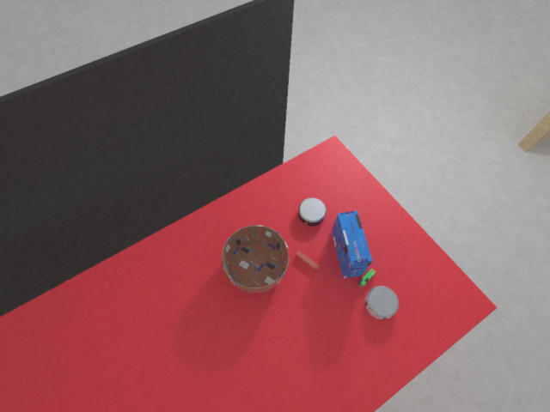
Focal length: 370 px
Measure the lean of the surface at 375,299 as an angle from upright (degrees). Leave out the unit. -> 90
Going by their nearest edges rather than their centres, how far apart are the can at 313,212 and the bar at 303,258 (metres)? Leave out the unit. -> 0.091
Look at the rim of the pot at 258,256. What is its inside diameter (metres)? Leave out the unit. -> 0.175
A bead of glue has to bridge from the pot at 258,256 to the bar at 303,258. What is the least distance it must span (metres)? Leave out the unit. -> 0.038
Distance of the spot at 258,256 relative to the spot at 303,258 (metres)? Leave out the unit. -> 0.133
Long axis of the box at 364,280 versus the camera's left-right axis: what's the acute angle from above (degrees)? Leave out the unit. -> 45
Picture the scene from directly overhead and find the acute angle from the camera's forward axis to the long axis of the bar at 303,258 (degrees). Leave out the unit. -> 53
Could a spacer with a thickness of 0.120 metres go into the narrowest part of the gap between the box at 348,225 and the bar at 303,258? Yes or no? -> no
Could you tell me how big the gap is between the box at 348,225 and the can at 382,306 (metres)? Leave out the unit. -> 0.048
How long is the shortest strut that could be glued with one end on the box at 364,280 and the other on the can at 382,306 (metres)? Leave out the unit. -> 0.022
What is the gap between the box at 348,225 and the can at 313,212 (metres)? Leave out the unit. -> 0.038
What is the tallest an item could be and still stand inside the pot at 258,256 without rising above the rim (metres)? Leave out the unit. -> 0.088
